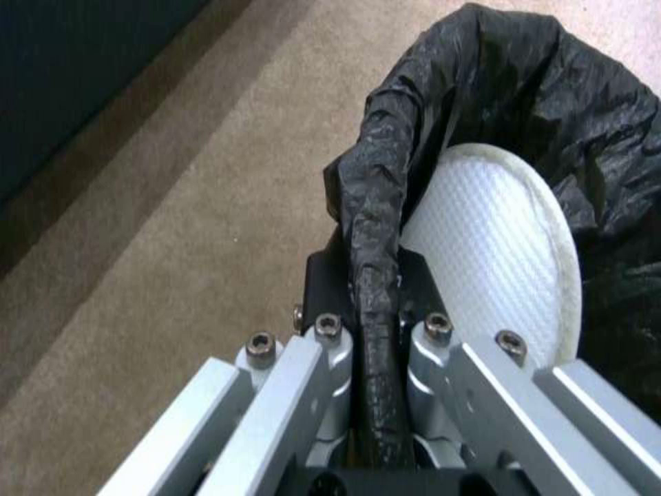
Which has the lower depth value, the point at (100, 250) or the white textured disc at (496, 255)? I'd say the white textured disc at (496, 255).
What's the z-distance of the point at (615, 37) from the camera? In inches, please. Looks like 32.0 inches.
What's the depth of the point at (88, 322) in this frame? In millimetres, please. It's 473 millimetres away.
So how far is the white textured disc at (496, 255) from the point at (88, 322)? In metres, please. Roughly 0.535 metres.
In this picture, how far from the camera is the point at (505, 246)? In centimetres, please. 13.3 centimetres.
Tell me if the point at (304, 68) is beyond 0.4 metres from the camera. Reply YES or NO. YES
